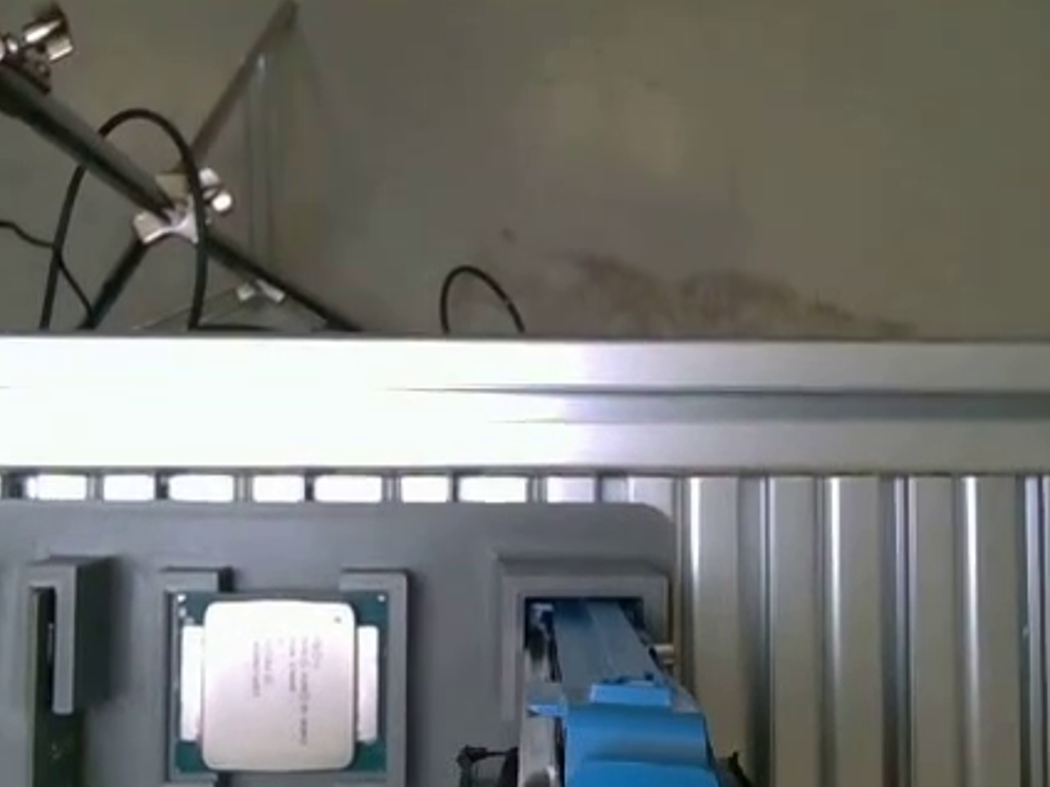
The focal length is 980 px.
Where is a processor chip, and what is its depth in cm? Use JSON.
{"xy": [281, 696], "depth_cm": 24.2}
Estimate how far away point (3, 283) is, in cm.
107.6
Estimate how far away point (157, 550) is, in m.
0.255
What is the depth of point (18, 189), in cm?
108.6
